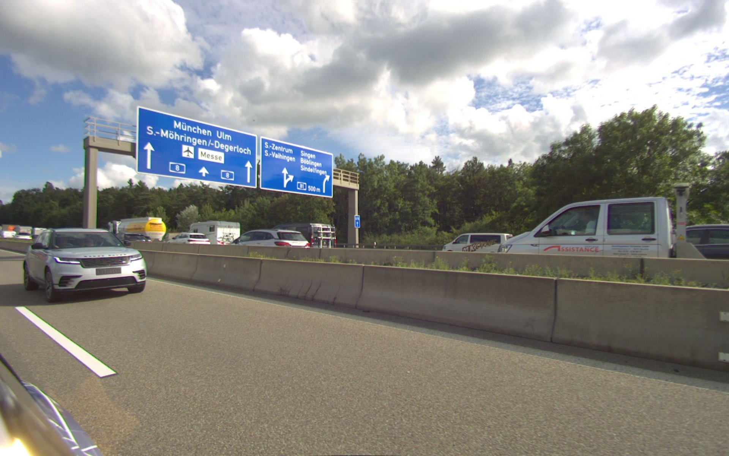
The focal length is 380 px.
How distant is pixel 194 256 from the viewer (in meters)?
12.2

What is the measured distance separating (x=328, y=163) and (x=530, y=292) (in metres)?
33.5

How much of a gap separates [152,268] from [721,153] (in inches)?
1545

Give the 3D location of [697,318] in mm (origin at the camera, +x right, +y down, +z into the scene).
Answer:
(3748, 984, 4193)

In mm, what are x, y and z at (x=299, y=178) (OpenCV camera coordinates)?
(-5420, -4300, 34819)

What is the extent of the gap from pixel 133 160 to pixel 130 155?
43.5 inches

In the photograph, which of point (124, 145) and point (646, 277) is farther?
point (124, 145)

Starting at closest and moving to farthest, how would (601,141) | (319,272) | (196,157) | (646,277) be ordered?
(646,277) → (319,272) → (196,157) → (601,141)

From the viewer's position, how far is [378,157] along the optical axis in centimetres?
4872

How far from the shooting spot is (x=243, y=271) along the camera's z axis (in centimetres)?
1024

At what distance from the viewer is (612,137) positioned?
2839 centimetres

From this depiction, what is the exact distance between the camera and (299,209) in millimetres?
51671

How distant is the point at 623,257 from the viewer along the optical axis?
6.76m

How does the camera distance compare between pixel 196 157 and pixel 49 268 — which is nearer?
pixel 49 268

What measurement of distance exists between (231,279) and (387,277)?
5.37 meters

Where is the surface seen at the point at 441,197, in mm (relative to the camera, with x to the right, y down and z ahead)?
(14606, -5090, 67072)

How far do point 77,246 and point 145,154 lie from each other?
16.3 metres

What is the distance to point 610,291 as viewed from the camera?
4.76 m

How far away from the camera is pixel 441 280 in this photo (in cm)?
634

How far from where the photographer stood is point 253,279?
9.86 metres

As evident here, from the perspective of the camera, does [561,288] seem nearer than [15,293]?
Yes

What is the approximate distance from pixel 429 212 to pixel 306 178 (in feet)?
60.3

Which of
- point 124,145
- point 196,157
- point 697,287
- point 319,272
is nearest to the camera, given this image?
point 697,287
